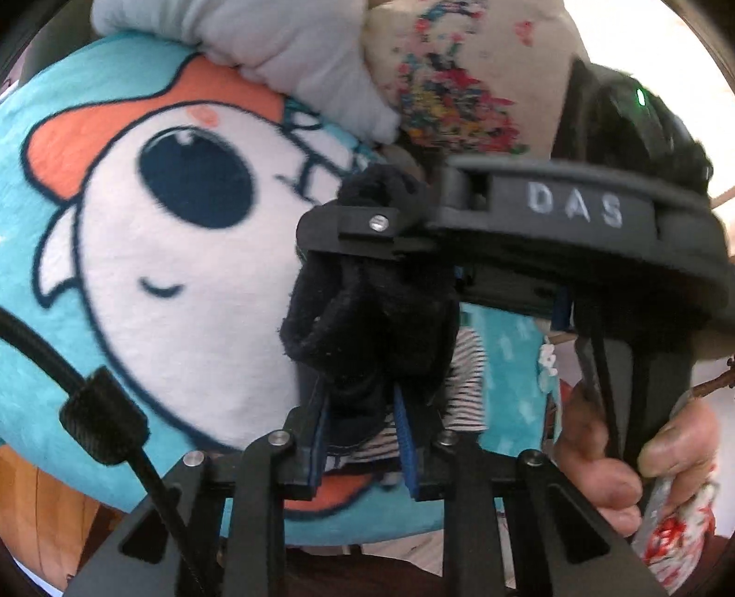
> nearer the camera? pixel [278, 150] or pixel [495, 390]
pixel [278, 150]
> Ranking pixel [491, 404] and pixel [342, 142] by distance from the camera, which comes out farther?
pixel [491, 404]
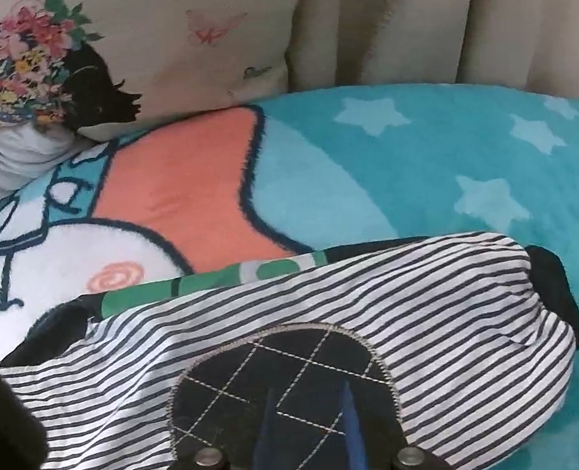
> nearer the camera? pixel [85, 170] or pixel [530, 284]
pixel [530, 284]
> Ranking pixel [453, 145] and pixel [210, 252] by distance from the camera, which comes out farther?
pixel [453, 145]
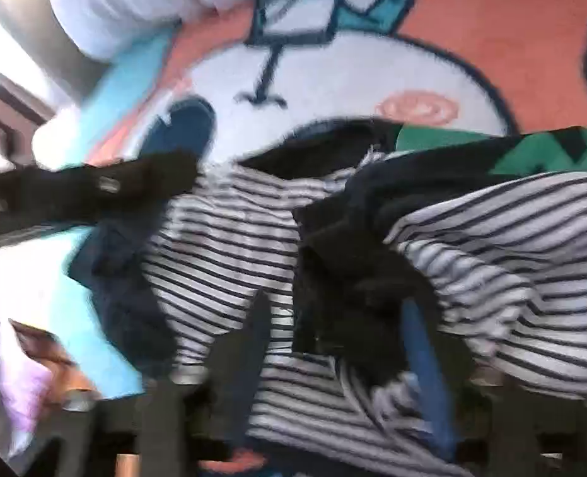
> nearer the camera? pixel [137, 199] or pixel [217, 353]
pixel [217, 353]
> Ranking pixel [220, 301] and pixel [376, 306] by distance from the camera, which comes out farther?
pixel [220, 301]
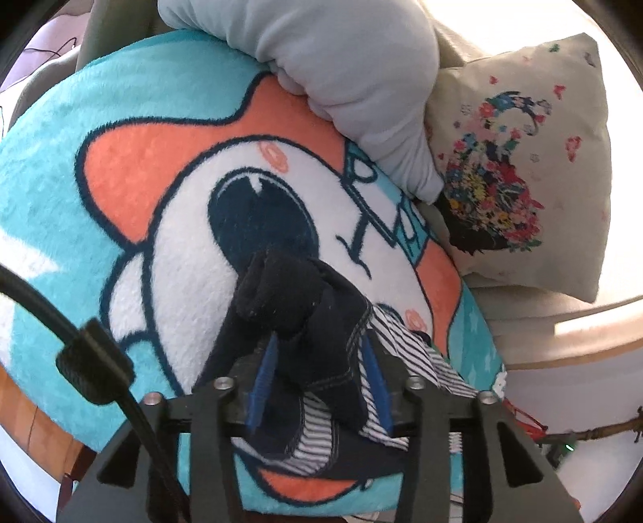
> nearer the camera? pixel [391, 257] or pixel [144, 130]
pixel [144, 130]
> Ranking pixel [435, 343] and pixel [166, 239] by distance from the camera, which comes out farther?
pixel [435, 343]
